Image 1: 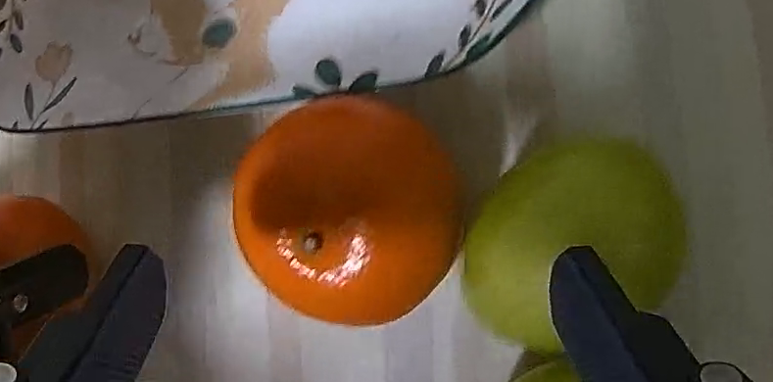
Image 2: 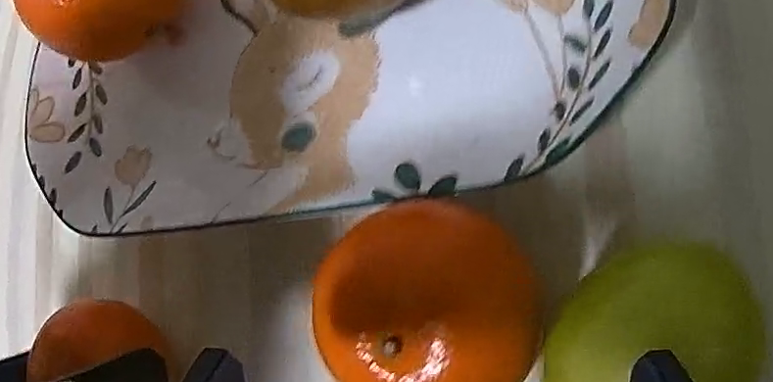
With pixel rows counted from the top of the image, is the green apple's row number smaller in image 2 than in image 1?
No.
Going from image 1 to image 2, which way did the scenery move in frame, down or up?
Down.
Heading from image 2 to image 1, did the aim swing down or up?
Down.
